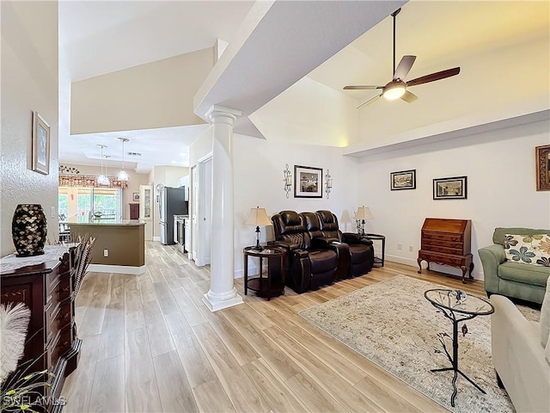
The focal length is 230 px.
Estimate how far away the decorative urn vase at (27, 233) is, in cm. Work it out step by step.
Edge pixels: (28, 203), (28, 256)
Physical size ≈ 34.7 cm
Apparent size = 256 − 203 = 53 px
Distance from the camera = focal length × physical size ÷ apparent size = 230 × 34.7 ÷ 53 = 150.6 cm
